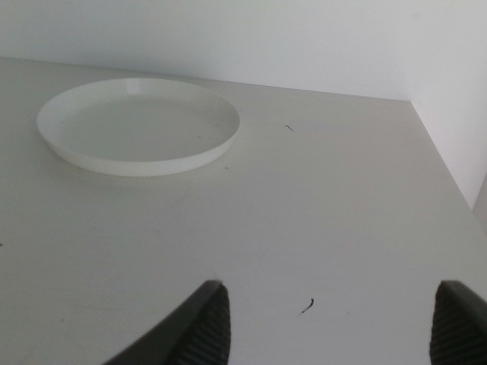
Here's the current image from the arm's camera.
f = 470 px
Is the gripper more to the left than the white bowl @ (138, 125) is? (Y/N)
N

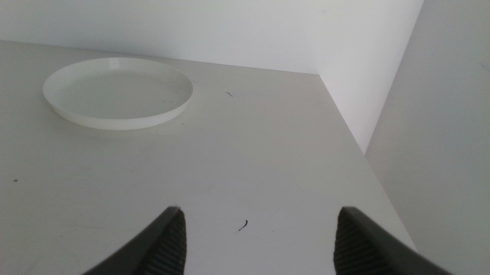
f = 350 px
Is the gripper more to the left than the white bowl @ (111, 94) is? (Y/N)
N

